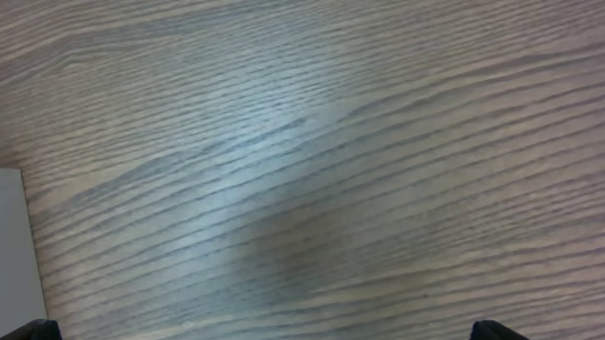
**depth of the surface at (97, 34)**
roughly 11.6 inches

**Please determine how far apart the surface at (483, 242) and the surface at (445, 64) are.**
roughly 4.9 inches

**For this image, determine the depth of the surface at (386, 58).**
roughly 12.1 inches

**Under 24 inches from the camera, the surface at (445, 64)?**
yes

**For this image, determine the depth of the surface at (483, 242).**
roughly 12.1 inches

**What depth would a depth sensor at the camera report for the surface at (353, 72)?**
roughly 12.0 inches

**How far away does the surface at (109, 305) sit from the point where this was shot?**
roughly 11.5 inches

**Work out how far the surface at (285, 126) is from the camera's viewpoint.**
roughly 11.9 inches

